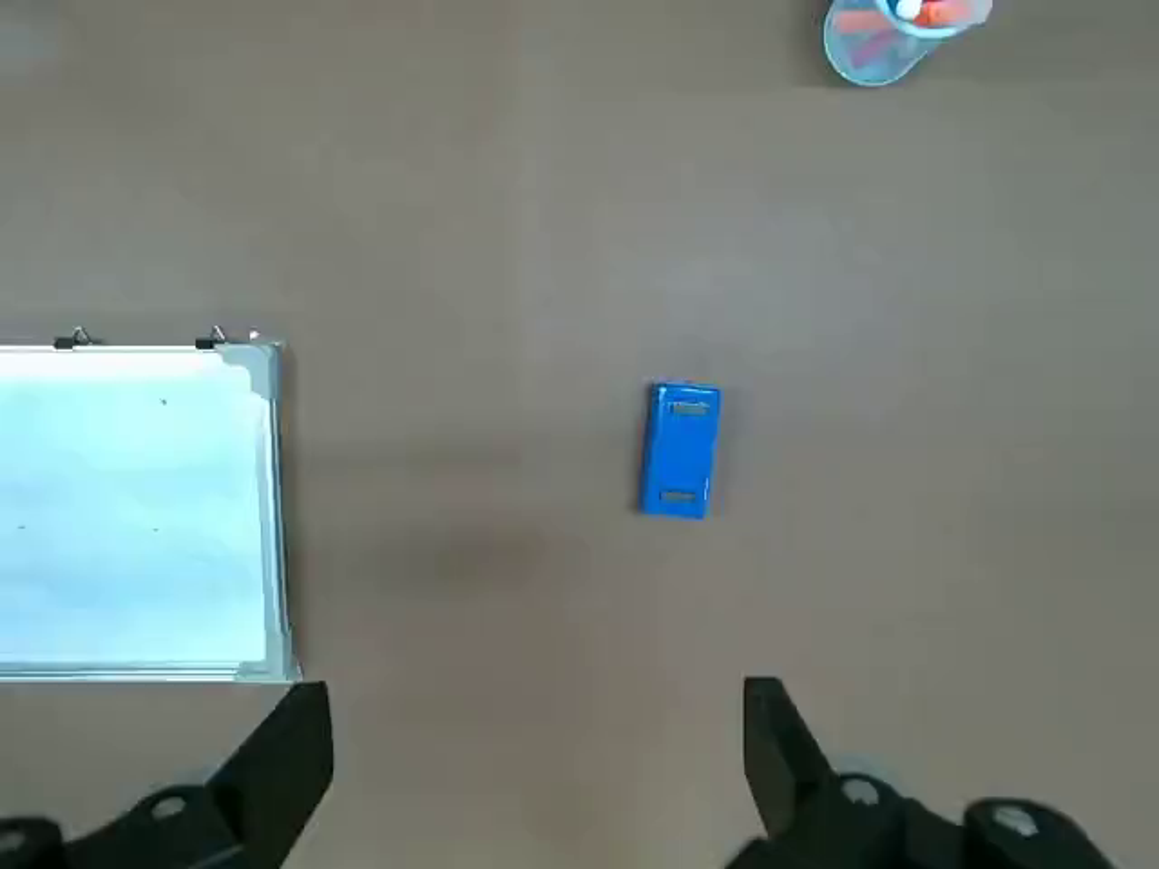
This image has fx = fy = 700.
* **the eraser seen at 683,449 depth value:** 22.3 in
* **the eraser seen at 683,449 measured length:** 4.3 in
* **width of the eraser seen at 683,449:** 2.4 in
